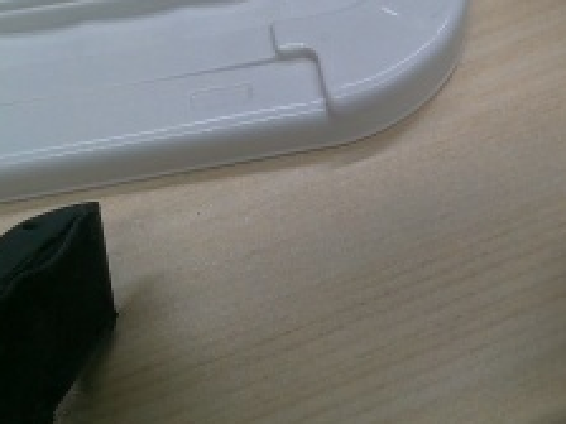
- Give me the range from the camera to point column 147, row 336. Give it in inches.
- 4.0 in.
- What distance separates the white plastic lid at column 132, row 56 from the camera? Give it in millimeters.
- 117 mm.
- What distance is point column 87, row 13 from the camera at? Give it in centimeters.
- 12.2 cm.
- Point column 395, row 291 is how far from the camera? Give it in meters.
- 0.101 m.
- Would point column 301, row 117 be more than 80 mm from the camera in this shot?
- Yes.
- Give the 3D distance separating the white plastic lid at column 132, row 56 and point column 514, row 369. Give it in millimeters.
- 96 mm.
